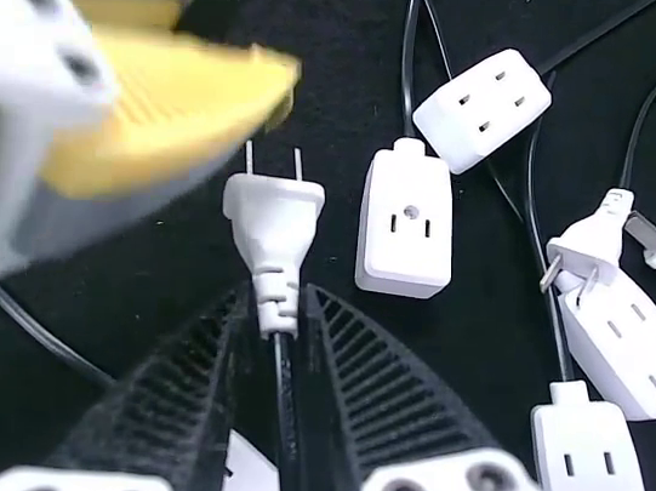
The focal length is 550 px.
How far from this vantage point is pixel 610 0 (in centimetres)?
25.0

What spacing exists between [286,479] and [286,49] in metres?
0.164

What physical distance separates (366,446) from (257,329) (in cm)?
5.1

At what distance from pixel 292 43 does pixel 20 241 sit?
16.6 centimetres

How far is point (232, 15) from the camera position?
0.121 m

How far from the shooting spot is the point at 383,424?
0.279 feet

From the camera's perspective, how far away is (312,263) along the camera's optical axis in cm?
19.9

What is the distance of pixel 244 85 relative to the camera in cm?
10.0

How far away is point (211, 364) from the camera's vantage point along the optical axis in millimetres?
103

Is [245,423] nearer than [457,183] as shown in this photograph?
Yes

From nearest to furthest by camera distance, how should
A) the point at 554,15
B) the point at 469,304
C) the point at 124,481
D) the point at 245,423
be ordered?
the point at 124,481, the point at 245,423, the point at 469,304, the point at 554,15

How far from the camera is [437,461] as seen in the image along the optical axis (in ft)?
0.248

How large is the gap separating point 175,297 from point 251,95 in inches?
4.23

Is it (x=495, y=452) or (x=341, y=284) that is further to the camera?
(x=341, y=284)

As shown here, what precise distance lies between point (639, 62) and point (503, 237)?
109 millimetres

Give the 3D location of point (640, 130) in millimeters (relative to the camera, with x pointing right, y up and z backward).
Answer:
(132, 49, -235)

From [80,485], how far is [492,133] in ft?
0.558

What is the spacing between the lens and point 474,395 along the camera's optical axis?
0.648 ft

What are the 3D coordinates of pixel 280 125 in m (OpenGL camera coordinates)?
(-0.018, 0.046, -0.210)

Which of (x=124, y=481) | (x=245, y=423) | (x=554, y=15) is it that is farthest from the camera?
(x=554, y=15)

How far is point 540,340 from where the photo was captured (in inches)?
8.13

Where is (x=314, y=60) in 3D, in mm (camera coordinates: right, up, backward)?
(-5, 74, -218)

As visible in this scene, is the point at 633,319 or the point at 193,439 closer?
the point at 193,439
